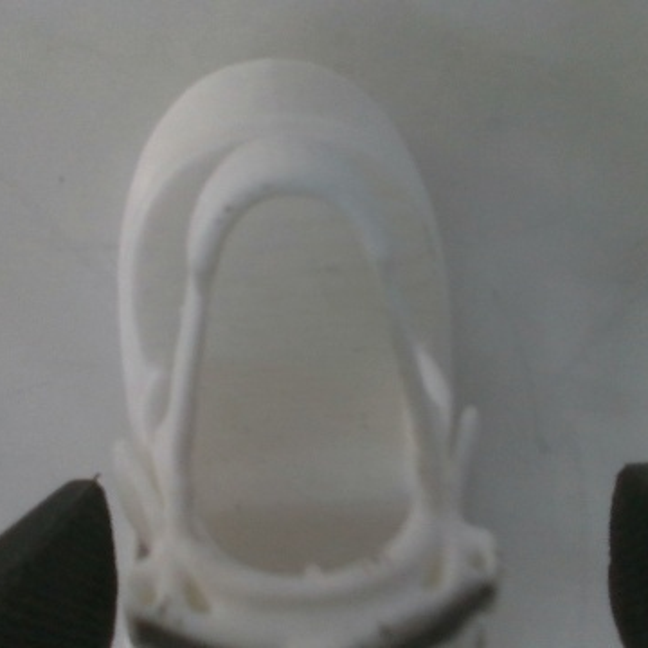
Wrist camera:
Input: I need the approach-axis distance from the fingertips to the point at pixel (290, 362). Use meters.
Output: 0.017
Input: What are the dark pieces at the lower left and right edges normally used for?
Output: They look like gripper fingers, which are used for grasping and holding objects.
Input: what sideways move puts the gripper in line with the point at pixel (290, 362)? Use meters.
Output: left 0.012
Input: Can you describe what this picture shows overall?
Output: A white, plastic-looking frame with a rounded arch at the top and an open middle lies against a plain greyish-white surface. Dark, blocky gripper fingers poke in at the lower left and right edges. The picture is a bit blurry and softly lit.
